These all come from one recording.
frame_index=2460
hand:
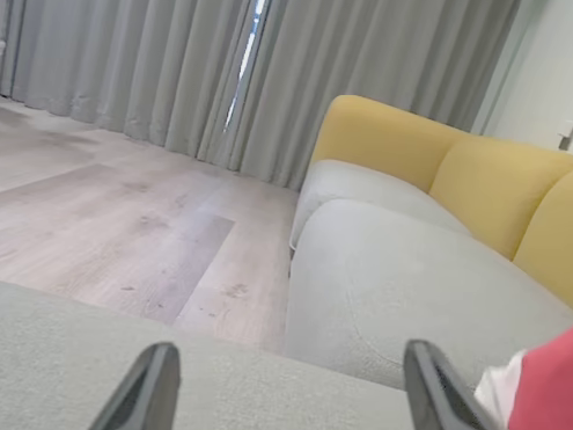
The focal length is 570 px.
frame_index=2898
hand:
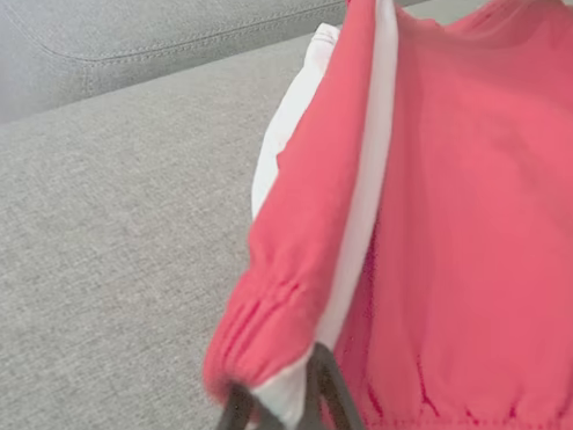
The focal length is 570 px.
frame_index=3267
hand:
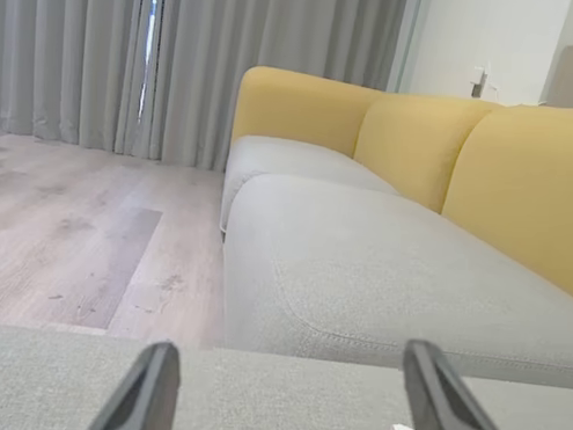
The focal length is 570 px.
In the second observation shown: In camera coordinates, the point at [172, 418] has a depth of 0.15 metres.
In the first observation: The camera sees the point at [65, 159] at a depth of 2.59 metres.
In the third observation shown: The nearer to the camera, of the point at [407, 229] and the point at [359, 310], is the point at [359, 310].
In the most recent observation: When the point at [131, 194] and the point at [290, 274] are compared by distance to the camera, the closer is the point at [290, 274].
